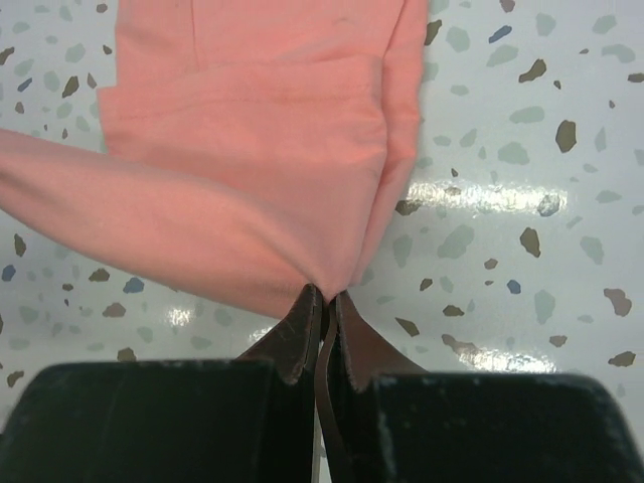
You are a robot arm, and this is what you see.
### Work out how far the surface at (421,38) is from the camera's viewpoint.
26.6 cm

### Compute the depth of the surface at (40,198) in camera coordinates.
18.0 cm

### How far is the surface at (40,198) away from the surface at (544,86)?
29.4 cm

